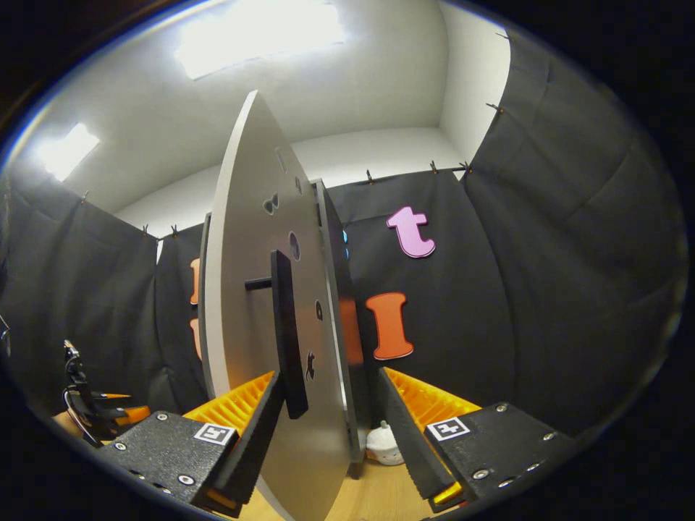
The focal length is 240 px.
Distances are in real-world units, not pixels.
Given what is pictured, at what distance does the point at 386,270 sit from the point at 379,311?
0.16 meters

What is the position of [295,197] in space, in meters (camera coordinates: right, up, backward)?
(-0.079, 0.111, -0.343)

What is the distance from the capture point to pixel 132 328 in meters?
0.69

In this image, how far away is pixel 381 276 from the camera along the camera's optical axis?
2.533 ft

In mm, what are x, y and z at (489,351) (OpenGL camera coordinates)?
(483, -335, -617)

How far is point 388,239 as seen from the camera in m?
0.81

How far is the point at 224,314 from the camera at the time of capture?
0.12 m

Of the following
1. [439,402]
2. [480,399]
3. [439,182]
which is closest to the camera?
[439,402]

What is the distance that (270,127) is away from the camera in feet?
0.90

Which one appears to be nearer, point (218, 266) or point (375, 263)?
point (218, 266)

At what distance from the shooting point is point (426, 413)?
0.259 ft

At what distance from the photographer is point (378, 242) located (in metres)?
0.81

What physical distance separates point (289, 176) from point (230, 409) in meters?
0.35

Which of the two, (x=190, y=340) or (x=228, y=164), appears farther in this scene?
(x=190, y=340)

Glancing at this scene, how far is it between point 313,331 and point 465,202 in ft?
2.69

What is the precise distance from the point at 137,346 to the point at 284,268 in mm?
1145

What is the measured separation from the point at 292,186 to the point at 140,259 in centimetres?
106.3

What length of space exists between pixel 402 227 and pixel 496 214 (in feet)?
1.24

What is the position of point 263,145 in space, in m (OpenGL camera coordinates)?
(-0.097, 0.159, -0.237)

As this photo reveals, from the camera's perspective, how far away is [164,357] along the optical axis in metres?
0.68

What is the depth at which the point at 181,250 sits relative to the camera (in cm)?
85.2

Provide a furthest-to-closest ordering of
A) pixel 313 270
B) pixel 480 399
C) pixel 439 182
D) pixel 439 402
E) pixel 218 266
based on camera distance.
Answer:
pixel 439 182
pixel 480 399
pixel 313 270
pixel 218 266
pixel 439 402

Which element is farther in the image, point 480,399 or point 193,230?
point 193,230
